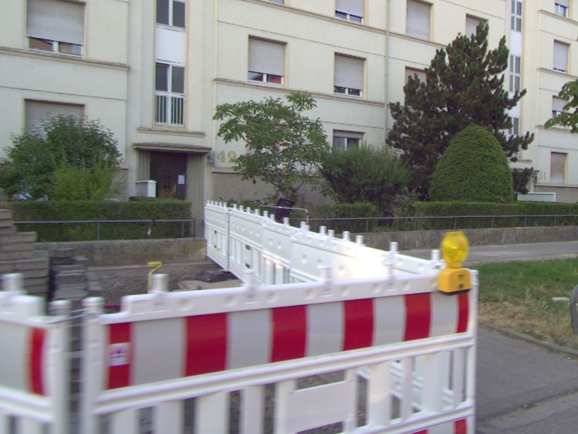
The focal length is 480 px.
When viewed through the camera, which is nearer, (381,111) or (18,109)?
(18,109)

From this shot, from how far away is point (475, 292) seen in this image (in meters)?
6.87

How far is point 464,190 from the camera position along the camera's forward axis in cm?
1559

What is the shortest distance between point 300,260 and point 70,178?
6.70 m

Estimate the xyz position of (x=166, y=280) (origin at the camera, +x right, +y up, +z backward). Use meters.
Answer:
(-2.18, -1.08, -8.67)

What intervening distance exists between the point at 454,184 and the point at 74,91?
12426mm

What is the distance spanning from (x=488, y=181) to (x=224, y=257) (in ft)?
36.1

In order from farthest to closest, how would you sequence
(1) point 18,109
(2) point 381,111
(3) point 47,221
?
1. (2) point 381,111
2. (1) point 18,109
3. (3) point 47,221

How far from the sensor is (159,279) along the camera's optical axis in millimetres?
8655

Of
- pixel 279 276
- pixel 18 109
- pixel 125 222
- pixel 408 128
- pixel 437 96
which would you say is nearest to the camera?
pixel 279 276

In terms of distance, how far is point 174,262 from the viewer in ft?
30.5

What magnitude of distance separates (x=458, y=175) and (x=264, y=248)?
11.9 meters

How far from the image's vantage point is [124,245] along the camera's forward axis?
891 cm

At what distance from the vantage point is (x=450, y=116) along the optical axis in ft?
55.8

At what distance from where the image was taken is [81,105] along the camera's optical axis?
14918mm

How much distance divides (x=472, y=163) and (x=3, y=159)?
13.8 meters

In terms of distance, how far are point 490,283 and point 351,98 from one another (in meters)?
13.2

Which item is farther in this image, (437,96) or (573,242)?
(437,96)

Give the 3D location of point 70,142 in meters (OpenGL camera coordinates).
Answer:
(-5.39, 1.77, -11.97)

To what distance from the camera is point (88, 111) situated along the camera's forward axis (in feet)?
49.0

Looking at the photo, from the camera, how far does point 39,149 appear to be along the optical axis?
38.0 ft

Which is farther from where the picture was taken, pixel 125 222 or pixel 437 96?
pixel 437 96

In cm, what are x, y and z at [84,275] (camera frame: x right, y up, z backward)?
(-211, -58, -505)
